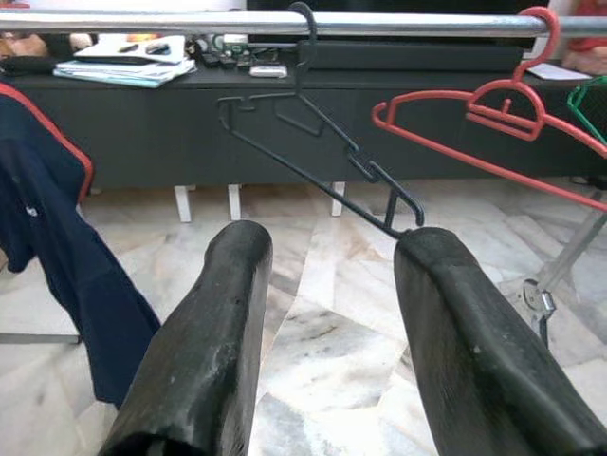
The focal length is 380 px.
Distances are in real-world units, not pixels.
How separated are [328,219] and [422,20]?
3.556 feet

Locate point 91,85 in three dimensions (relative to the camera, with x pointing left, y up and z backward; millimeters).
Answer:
(563, 396, -999)

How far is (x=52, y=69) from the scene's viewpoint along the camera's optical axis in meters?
1.039

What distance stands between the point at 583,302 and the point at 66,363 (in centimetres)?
149.9

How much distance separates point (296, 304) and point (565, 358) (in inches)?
29.58

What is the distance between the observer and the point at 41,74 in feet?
3.378

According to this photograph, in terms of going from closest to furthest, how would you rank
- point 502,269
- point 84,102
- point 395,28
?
1. point 395,28
2. point 84,102
3. point 502,269

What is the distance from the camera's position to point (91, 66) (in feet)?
3.368

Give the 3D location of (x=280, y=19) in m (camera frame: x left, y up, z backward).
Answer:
(0.022, 0.204, -0.357)

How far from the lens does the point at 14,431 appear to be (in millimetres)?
805

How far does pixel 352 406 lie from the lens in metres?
0.876

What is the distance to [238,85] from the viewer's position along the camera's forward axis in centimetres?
104.7

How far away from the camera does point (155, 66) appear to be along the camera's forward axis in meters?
1.051

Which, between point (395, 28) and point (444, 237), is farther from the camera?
point (395, 28)

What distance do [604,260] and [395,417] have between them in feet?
3.488

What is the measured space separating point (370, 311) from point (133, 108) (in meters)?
0.882

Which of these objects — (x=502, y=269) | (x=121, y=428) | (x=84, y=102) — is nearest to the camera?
(x=121, y=428)

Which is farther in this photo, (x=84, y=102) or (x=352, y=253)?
(x=352, y=253)

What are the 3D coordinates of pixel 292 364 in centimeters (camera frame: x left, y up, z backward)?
(2.6, -32.9, -95.7)

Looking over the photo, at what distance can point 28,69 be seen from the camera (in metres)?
1.038

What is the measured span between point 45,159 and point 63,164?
0.75 inches

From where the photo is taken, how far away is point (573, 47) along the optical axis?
1.316 m

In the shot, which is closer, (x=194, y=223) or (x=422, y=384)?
(x=422, y=384)
